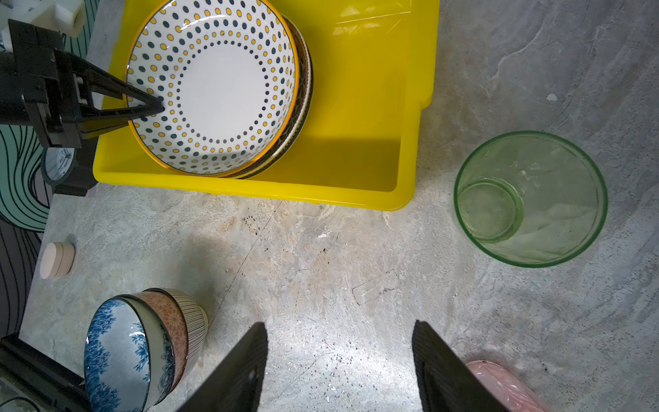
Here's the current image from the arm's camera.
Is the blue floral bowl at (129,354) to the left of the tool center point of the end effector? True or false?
True
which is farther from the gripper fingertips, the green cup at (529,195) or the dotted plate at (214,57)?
The dotted plate
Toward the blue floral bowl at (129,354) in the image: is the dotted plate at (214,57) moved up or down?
Down
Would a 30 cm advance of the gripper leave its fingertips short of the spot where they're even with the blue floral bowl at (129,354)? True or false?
False
